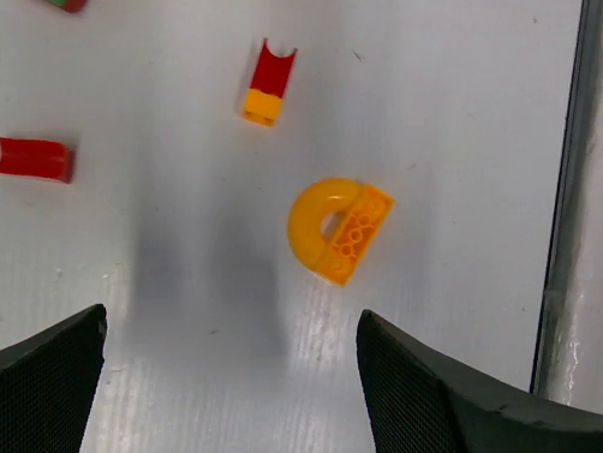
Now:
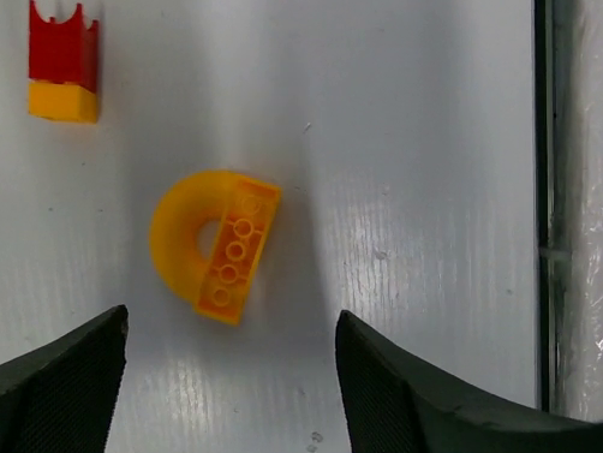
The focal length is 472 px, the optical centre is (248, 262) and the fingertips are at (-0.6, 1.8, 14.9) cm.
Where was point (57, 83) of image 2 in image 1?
[267, 94]
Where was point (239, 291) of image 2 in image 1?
[349, 264]
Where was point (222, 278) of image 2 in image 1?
[341, 252]
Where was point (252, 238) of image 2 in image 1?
[367, 230]
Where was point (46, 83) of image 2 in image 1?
[261, 93]
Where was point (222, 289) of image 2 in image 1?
[340, 260]
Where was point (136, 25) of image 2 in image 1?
[316, 71]
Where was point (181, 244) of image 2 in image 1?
[311, 225]
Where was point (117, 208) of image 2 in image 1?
[271, 189]
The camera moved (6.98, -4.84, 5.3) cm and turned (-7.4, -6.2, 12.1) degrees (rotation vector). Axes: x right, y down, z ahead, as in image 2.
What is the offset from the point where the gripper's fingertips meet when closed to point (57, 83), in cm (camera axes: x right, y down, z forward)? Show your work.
Same point in image 1: (267, 94)
Lens distortion: small
With the camera's turn undone = (267, 94) rotated by (7.4, 6.2, -12.1) degrees = (276, 15)
Shift in x = 276 - 57 = 219 px
Pixels from centre = 276 - 248 = 28 px
Depth = (focal length * move right - pixels from centre * move ahead) / shift = (472 * 6.98 - 28 * 5.3) / 219 = (3294.56 - 148.4) / 219 = 3146.16 / 219 = 14.4 cm
Right of the camera = (x - centre x) * depth / focal length = (57 - 248) * 14.4 / 472 = -5.8 cm
Down from the camera = (y - centre y) * depth / focal length = (83 - 262) * 14.4 / 472 = -5.5 cm
From the fingertips = (right, down, depth) - fingertips = (-5.8, -5.5, 14.4) - (-0.6, 1.8, 14.9) = (-5.2, -7.3, -0.5) cm
Between the fingers? no
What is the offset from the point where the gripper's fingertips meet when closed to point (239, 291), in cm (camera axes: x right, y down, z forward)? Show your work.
Same point in image 1: (349, 264)
Lens distortion: small
With the camera's turn undone = (349, 264) rotated by (7.4, 6.2, -12.1) degrees = (397, 175)
Shift in x = 397 - 239 = 158 px
Pixels from centre = 397 - 248 = 149 px
Depth = (focal length * move right - pixels from centre * move ahead) / shift = (472 * 6.98 - 149 * 5.3) / 158 = (3294.56 - 789.7) / 158 = 2504.86 / 158 = 15.9 cm
Right of the camera = (x - centre x) * depth / focal length = (239 - 248) * 15.9 / 472 = -0.3 cm
Down from the camera = (y - centre y) * depth / focal length = (291 - 262) * 15.9 / 472 = 1.0 cm
From the fingertips = (right, down, depth) - fingertips = (-0.3, 1.0, 15.9) - (-0.6, 1.8, 14.9) = (0.3, -0.8, 1.0) cm
Between the fingers? maybe
